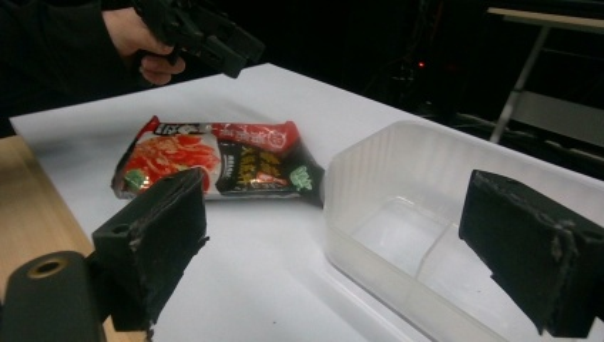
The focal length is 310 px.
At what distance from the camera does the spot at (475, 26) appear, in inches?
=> roughly 75.4 in
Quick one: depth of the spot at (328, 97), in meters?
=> roughly 0.602 m
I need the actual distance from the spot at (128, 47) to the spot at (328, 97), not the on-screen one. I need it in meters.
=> roughly 0.357 m
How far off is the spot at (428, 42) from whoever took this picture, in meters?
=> roughly 2.074 m
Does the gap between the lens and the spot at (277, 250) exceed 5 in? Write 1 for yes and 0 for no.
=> 1
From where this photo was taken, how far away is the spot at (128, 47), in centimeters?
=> roughly 34.1 cm
